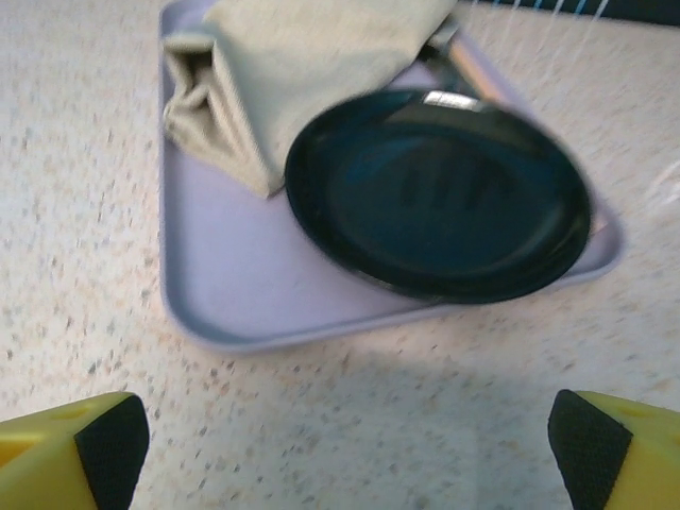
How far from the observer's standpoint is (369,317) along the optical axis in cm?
17.8

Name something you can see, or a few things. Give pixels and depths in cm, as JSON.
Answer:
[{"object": "crumpled beige cloth", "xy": [308, 64], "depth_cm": 25.6}, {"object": "black round dish", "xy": [441, 197], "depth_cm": 20.8}, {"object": "lavender tray", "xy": [213, 276], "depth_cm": 18.6}]

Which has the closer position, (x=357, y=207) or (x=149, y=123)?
(x=357, y=207)

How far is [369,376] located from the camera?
167mm

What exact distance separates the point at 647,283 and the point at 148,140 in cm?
27.9

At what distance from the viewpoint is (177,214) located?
0.680 ft

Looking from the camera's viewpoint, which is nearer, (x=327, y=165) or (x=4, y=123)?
(x=327, y=165)

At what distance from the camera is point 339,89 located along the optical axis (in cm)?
25.1

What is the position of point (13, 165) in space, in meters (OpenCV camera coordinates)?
(-0.180, -0.052, 0.226)

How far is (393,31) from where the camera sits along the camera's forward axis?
0.279 meters

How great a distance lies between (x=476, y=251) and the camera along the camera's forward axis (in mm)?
187

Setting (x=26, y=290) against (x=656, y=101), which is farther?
(x=656, y=101)

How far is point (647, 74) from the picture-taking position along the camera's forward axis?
31.7 centimetres

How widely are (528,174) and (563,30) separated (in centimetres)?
23.0

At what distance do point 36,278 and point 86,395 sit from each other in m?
0.065

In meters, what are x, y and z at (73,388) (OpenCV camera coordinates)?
(-0.103, 0.050, 0.158)

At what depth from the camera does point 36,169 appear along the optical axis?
0.737 feet

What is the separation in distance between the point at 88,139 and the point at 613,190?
0.307 metres
